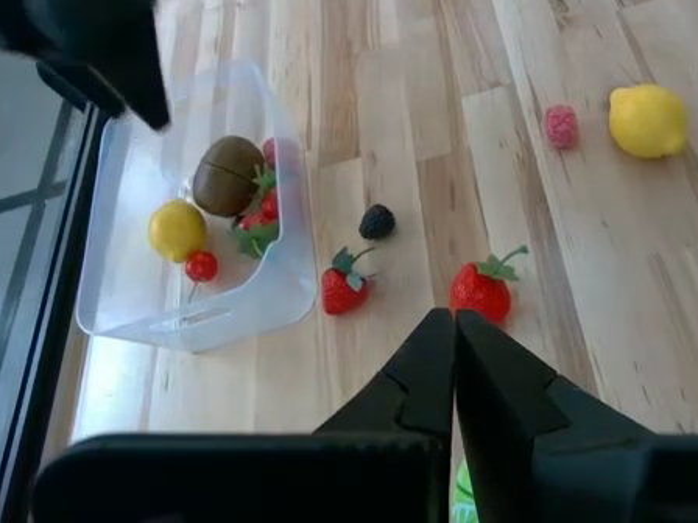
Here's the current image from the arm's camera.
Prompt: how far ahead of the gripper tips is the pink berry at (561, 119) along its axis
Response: 25.5 cm

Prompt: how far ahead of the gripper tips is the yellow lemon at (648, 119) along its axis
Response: 22.2 cm

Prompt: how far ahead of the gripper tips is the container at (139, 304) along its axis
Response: 26.5 cm

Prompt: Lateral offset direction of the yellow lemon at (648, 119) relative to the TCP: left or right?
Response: Right

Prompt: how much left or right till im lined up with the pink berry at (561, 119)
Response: Right by 8.8 cm

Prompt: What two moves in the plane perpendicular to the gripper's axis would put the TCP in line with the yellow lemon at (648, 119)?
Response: Right by 13.3 cm, up by 2.4 cm

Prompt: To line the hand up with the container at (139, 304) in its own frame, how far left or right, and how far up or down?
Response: Left by 23.2 cm, down by 12.4 cm

